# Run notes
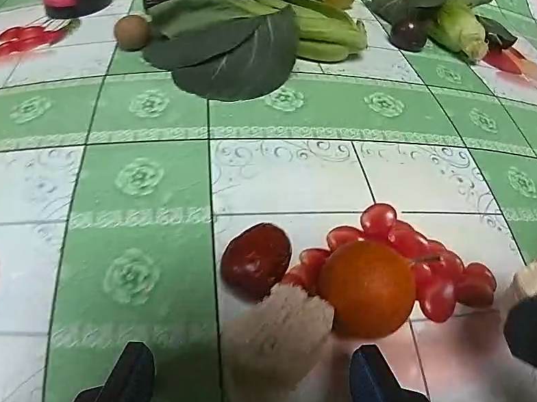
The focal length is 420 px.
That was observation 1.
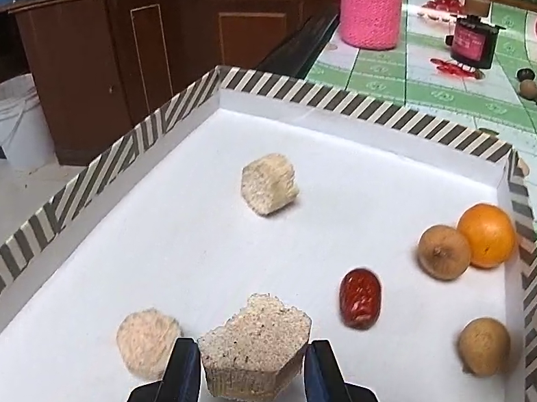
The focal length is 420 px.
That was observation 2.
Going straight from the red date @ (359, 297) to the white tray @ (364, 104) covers 16 cm.
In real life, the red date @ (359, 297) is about 3 cm long.
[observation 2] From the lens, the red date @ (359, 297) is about 18 cm away.
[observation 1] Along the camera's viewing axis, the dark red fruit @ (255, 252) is 14 cm out.
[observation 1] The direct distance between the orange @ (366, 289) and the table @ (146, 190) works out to 10 cm.
